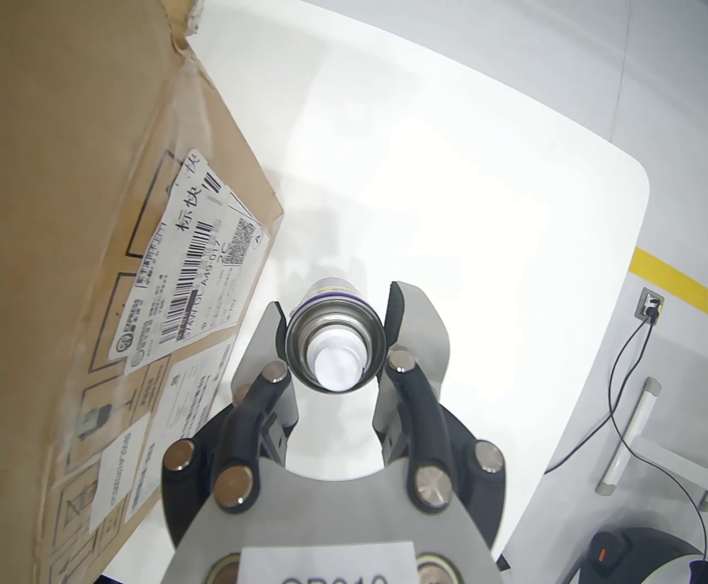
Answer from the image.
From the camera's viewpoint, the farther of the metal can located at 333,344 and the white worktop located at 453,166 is the white worktop.
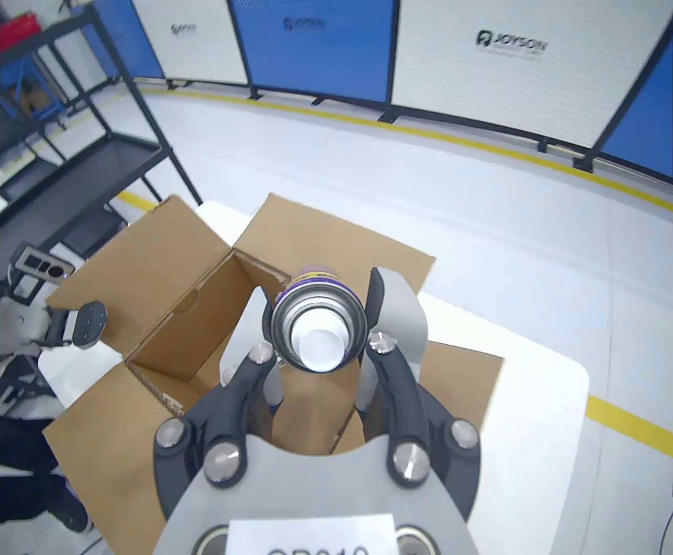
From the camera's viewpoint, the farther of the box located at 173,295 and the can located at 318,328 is the box.
